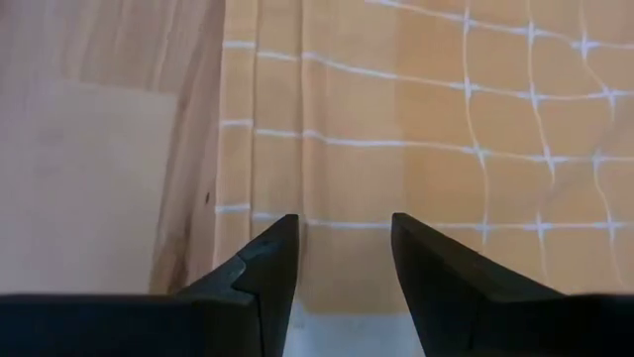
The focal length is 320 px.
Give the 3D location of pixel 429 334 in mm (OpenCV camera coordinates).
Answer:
(28, 39, 79)

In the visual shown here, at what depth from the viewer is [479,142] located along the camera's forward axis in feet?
0.464

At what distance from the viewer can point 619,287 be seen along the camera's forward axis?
0.143 meters

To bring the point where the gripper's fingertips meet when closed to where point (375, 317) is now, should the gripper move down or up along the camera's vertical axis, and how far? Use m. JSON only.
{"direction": "down", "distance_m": 0.032}

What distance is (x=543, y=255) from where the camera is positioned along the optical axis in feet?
0.454

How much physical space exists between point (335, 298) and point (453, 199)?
6.3 centimetres

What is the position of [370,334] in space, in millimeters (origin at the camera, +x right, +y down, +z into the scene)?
(20, 57, 117)

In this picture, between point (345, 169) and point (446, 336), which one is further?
point (345, 169)

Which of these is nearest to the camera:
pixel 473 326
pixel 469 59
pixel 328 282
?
pixel 473 326

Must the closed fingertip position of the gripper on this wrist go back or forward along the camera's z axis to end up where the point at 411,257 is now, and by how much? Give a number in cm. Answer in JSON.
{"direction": "back", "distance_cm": 2.1}

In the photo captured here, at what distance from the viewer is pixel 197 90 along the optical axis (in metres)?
0.117

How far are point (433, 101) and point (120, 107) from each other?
0.123 meters

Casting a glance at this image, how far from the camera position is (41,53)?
4.25 inches

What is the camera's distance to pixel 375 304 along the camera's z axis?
0.119m

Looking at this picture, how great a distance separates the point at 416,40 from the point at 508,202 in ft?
0.269

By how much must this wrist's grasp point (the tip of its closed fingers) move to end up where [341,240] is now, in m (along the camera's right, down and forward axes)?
(-0.001, 0.004, 0.010)

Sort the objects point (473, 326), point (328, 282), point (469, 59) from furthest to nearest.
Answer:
point (469, 59) → point (328, 282) → point (473, 326)

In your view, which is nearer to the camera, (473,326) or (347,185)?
(473,326)

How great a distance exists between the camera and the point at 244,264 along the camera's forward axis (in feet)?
0.229

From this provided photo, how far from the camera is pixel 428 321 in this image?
3.14 inches

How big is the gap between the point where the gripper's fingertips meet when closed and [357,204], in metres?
0.017

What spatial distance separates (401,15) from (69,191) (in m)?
0.146

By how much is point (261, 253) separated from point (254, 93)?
0.069 meters

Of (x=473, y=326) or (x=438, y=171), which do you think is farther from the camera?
(x=438, y=171)

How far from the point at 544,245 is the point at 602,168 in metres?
0.052

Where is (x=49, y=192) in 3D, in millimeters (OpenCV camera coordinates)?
(-86, 4, 102)

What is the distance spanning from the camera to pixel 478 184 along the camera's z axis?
0.449 feet
